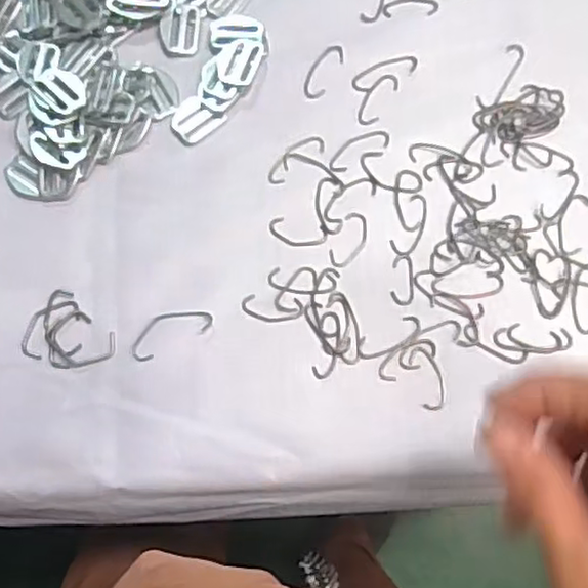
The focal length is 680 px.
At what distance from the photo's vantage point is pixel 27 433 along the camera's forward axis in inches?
13.49

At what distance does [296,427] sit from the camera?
34.8cm

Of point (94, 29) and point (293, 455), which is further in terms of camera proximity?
point (94, 29)

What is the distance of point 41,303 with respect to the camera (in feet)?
1.193

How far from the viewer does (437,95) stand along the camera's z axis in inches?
16.11

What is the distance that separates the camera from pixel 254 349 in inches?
14.16

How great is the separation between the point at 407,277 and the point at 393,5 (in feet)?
0.570

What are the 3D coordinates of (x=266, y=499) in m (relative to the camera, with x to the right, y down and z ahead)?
(-0.014, 0.108, 0.352)

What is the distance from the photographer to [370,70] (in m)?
0.414

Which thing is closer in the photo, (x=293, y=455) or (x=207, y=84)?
(x=293, y=455)

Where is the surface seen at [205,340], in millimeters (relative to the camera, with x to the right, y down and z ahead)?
(-47, 25, 360)

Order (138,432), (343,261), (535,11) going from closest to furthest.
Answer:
(138,432) → (343,261) → (535,11)

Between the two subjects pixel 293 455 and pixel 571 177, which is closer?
pixel 293 455

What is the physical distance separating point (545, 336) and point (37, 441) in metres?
0.269

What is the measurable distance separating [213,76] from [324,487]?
0.801ft

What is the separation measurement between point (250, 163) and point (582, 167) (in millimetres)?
185

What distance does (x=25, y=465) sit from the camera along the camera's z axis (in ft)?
1.113

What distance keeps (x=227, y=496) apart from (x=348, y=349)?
9.8 cm

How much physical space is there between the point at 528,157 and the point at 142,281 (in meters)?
0.226

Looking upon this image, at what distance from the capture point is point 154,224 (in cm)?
38.0

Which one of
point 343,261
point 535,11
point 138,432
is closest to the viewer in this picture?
point 138,432

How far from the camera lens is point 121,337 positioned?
0.360 meters

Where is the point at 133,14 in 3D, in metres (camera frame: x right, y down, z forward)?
(-0.097, -0.168, 0.417)
